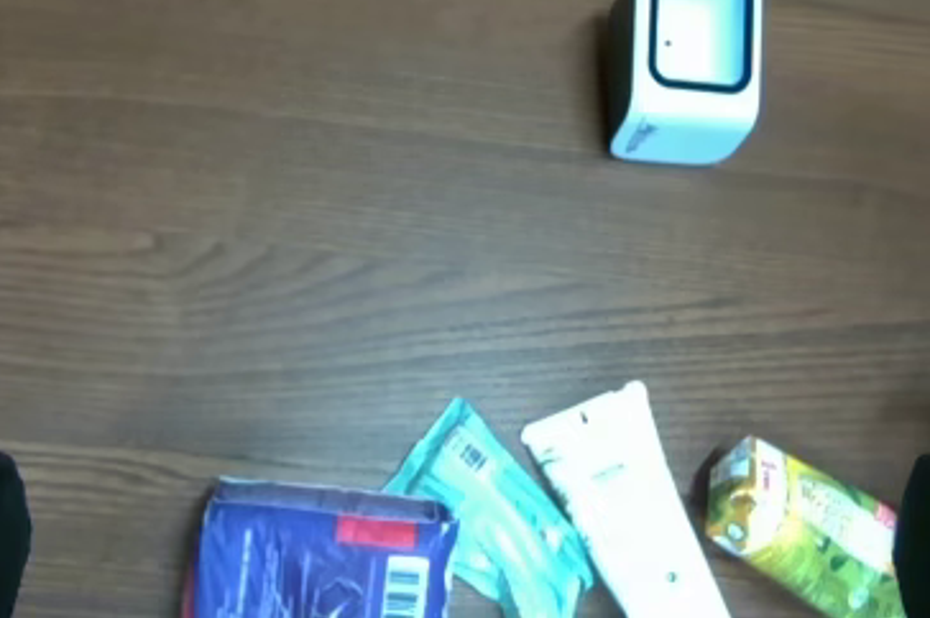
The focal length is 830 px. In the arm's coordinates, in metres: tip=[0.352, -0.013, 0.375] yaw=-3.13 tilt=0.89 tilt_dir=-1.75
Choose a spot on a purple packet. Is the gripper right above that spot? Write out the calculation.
Purple packet: pixel (323, 560)
Going straight down, the gripper lands at: (290, 548)
Gap right in the picture ≈ 0.015 m
Gap up in the picture ≈ -0.005 m
Picture right, in the arm's axes = (cos(yaw), sin(yaw)) = (cos(-3.13), sin(-3.13)) = (-1.000, -0.012)
Picture up, in the arm's axes = (-sin(yaw), cos(yaw)) = (0.012, -1.000)
Move = gap right × picture right + gap up × picture up = 0.015 × (-1.000, -0.012) + (-0.005) × (0.012, -1.000) = (-0.015, 0.005) m
Goal = tip + move = (0.352, -0.013) + (-0.015, 0.005) = (0.337, -0.008) m
Distance to move = √((-0.015)² + 0.005²) = 0.016 m
Lined up (within 0.02 m)? 0.016 < 0.02, so yes
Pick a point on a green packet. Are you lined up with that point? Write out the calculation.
Green packet: pixel (522, 563)
Going straight down, the gripper lands at: (290, 548)
Gap right in the picture ≈ 0.122 m
Gap up in the picture ≈ -0.005 m
Picture right, in the arm's axes = (cos(yaw), sin(yaw)) = (cos(-3.13), sin(-3.13)) = (-1.000, -0.012)
Picture up, in the arm's axes = (-sin(yaw), cos(yaw)) = (0.012, -1.000)
Move = gap right × picture right + gap up × picture up = 0.122 × (-1.000, -0.012) + (-0.005) × (0.012, -1.000) = (-0.122, 0.004) m
Goal = tip + move = (0.352, -0.013) + (-0.122, 0.004) = (0.230, -0.009) m
Distance to move = √((-0.122)² + 0.004²) = 0.122 m
Lined up (within 0.02 m)? 0.122 ≥ 0.02, so no
